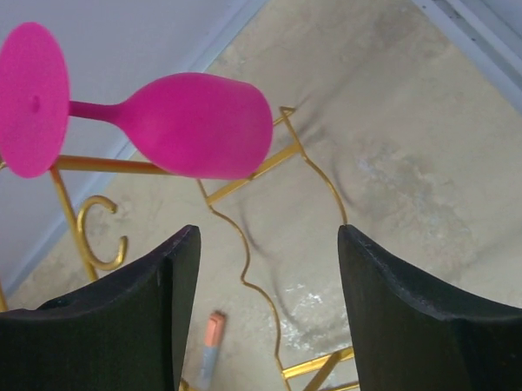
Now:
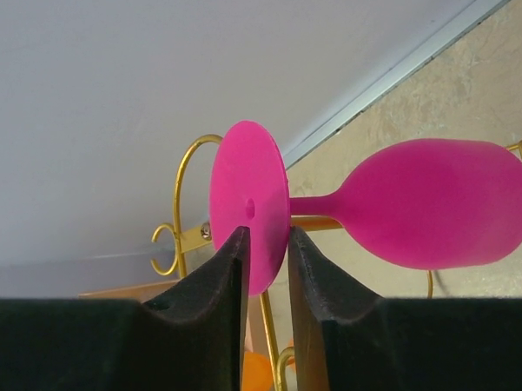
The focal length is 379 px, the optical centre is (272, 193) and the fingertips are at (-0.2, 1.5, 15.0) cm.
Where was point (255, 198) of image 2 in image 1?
[39, 95]
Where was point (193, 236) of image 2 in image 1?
out of view
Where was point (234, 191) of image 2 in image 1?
[19, 88]
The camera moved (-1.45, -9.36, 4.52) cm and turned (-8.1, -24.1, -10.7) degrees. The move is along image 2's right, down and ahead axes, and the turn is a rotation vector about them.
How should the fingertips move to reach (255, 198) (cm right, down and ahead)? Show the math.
Same point in image 1: (39, 95)
Lens distortion: small
Without the rotation = (39, 95) rotated by (8.1, 24.1, 10.7) degrees = (239, 28)
Disparity in y = 28 - 198 = -170 px
Pixels from centre = 28 - 193 = -165 px
Depth = (focal length * move down - pixels from centre * move ahead) / disparity = (379 * (-9.36) - (-165) * 4.52) / (-170) = (-3547.44 - (-745.8)) / (-170) = -2801.64 / (-170) = 16.5 cm
Right of the camera = (x - centre x) * depth / focal length = (255 - 272) * 16.5 / 379 = -0.7 cm
Down from the camera = (y - centre y) * depth / focal length = (198 - 193) * 16.5 / 379 = 0.2 cm
Offset = (right, down, depth) - fingertips = (-0.7, 0.2, 16.5) - (-0.2, 1.5, 15.0) = (-0.5, -1.3, 1.5) cm
Between the fingers? no
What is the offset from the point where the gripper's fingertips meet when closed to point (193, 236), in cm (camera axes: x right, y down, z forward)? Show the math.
Same point in image 1: out of view, so can't triangulate
Depth by eye ~ 21.6 cm
Right of the camera = (x - centre x) * depth / focal length = (193 - 272) * 21.6 / 379 = -4.5 cm
Down from the camera = (y - centre y) * depth / focal length = (236 - 193) * 21.6 / 379 = 2.5 cm
Offset = (right, down, depth) - fingertips = (-4.5, 2.5, 21.6) - (-0.2, 1.5, 15.0) = (-4.3, 1.0, 6.6) cm
Between the fingers? no
